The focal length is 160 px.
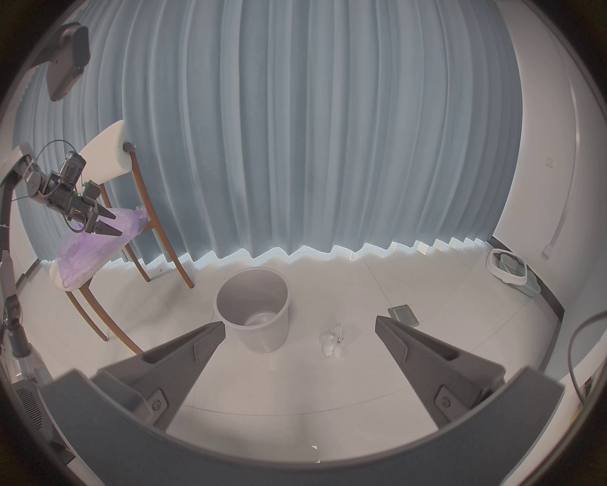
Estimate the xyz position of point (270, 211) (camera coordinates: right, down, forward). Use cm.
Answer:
(-17.4, -17.1, 84.9)

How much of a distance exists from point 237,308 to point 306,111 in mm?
829

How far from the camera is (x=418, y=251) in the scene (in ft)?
3.075

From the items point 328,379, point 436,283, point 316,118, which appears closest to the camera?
point 328,379

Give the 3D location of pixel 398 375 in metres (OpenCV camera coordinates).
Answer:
(0.319, 0.440, 0.404)

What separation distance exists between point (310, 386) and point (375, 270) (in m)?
0.634

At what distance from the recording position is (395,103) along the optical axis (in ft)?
1.745

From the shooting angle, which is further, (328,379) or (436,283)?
(436,283)

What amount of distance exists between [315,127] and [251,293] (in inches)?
28.36

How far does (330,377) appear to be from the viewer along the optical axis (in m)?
0.433

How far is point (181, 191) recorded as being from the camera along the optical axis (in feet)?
2.179

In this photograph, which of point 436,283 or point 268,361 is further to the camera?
point 436,283

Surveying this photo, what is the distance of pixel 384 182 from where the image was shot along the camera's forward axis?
75.9cm

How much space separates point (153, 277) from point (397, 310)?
1337mm

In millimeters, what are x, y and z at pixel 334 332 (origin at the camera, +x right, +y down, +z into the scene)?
(108, 301, 511)

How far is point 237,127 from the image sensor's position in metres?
0.521

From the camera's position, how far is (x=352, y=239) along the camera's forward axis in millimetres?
913

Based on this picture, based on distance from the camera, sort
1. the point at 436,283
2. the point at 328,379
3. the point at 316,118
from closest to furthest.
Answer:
the point at 328,379 < the point at 316,118 < the point at 436,283

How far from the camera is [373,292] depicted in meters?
0.715

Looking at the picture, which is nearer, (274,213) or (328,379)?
(328,379)

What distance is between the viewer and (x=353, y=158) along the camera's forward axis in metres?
0.686

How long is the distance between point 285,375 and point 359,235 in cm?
75.2

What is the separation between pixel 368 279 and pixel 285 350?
512 mm
